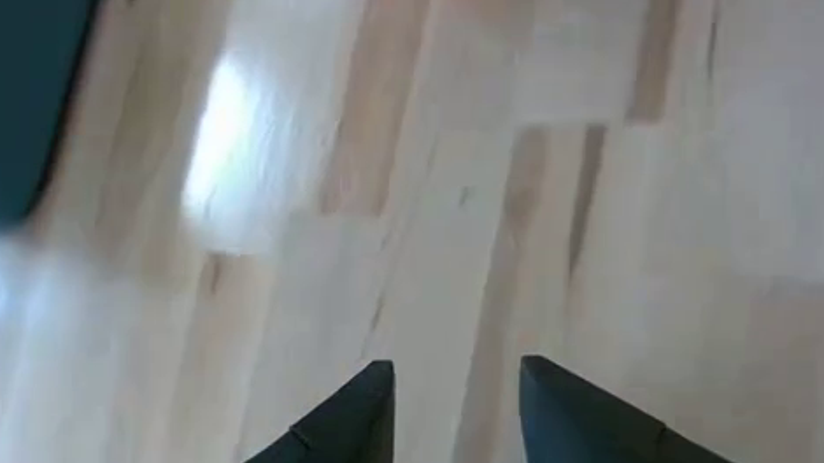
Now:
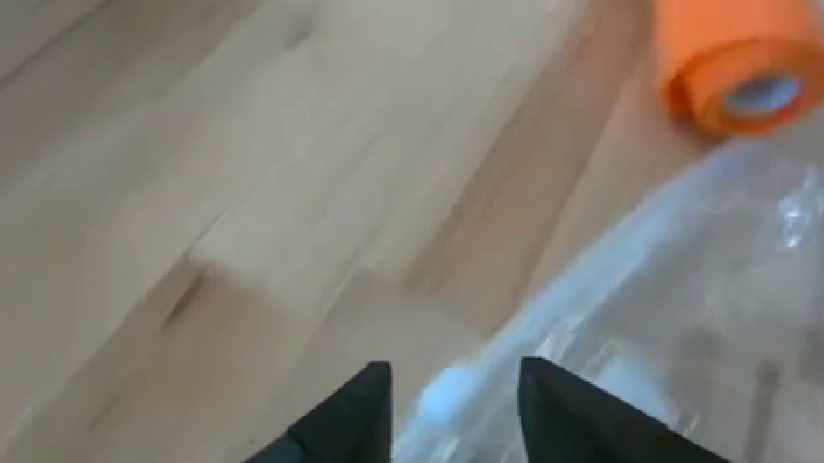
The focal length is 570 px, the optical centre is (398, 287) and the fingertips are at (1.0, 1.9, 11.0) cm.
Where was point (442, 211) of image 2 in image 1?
[333, 126]
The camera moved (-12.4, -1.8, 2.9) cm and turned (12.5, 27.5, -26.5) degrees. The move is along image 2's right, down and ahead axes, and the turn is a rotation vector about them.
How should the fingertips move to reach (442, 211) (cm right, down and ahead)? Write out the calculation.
Same point in image 1: (333, 126)
Lens distortion: small
Corrected for the turn = (333, 126) rotated by (-12.5, -27.5, 26.5) degrees = (101, 157)
Shift in x = 101 - 442 = -341 px
Pixels from centre = 101 - 398 = -297 px
Depth = (focal length * move right - pixels from centre * move ahead) / shift = (570 * (-12.4) - (-297) * 2.9) / (-341) = (-7068 - (-861.3)) / (-341) = -6206.7 / (-341) = 18.2 cm
Right of the camera = (x - centre x) * depth / focal length = (442 - 398) * 18.2 / 570 = 1.4 cm
Down from the camera = (y - centre y) * depth / focal length = (211 - 287) * 18.2 / 570 = -2.4 cm
Offset = (right, down, depth) - fingertips = (1.4, -2.4, 18.2) - (1.0, 1.9, 11.0) = (0.4, -4.3, 7.2) cm
If I closed now, would that point be between the fingertips? no
